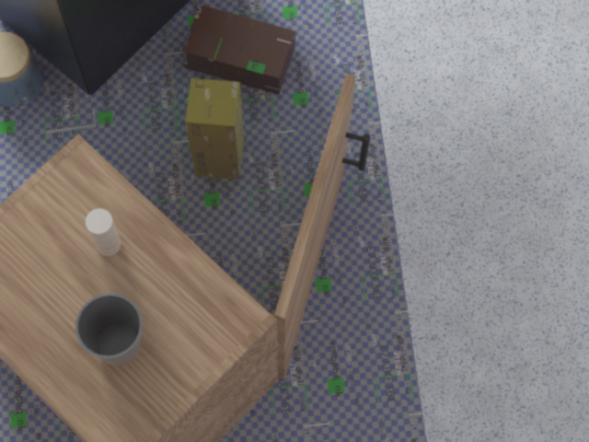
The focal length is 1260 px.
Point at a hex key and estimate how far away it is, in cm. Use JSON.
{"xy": [78, 127], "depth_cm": 202.0}
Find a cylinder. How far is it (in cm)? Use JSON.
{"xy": [103, 232], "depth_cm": 149.3}
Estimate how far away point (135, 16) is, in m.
1.98
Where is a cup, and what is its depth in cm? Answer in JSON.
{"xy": [110, 329], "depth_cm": 154.1}
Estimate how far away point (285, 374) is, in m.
1.89
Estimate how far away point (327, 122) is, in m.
2.03
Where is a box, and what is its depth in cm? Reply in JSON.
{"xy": [238, 49], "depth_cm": 200.5}
